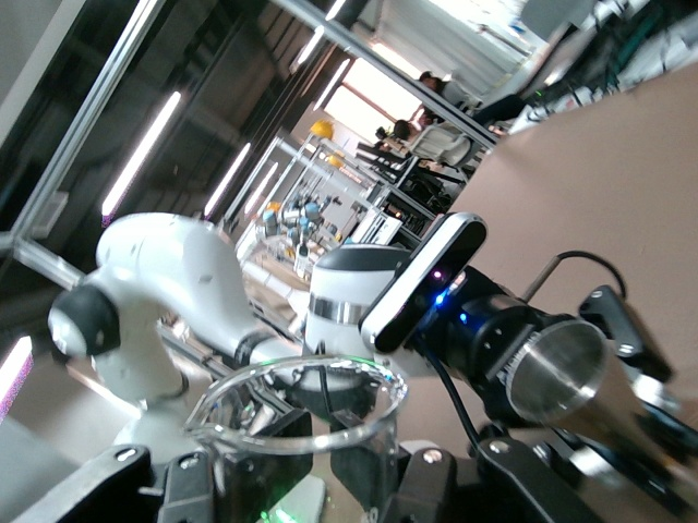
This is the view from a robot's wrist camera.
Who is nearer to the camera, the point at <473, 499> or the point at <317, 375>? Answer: the point at <473, 499>
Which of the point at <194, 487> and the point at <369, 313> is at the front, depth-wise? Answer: the point at <194, 487>
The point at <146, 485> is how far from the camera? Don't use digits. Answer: ten centimetres
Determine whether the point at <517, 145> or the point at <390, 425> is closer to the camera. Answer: the point at <390, 425>
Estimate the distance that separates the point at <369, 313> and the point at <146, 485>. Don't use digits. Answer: sixteen centimetres
